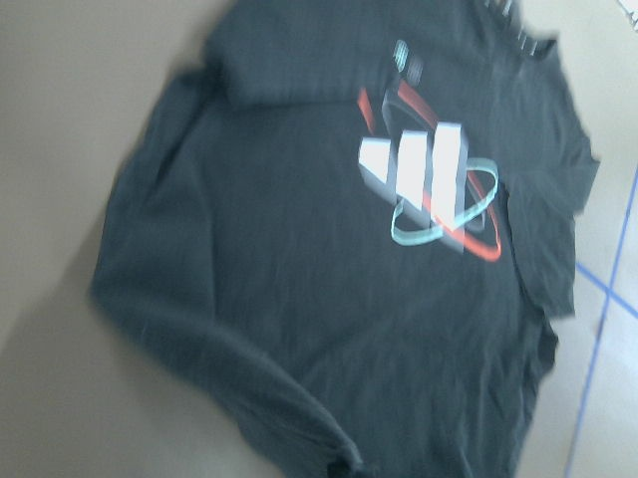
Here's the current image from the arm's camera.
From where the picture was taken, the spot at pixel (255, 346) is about thirty-eight centimetres away.
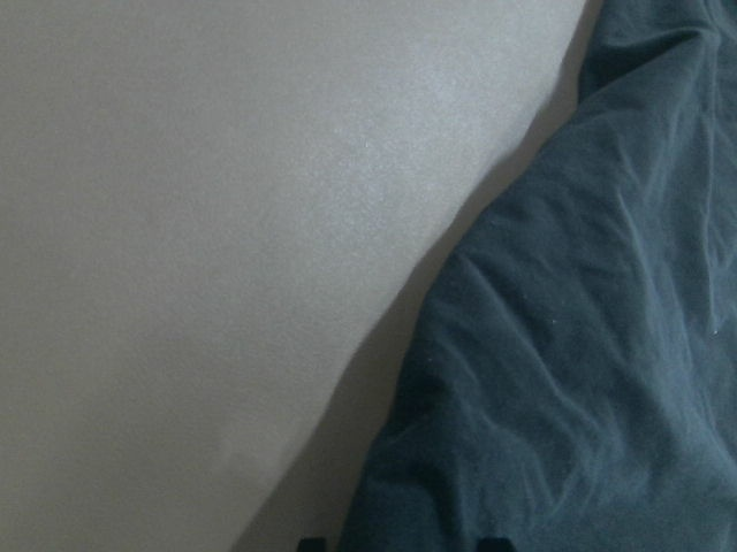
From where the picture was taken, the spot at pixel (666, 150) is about twenty-two centimetres away.
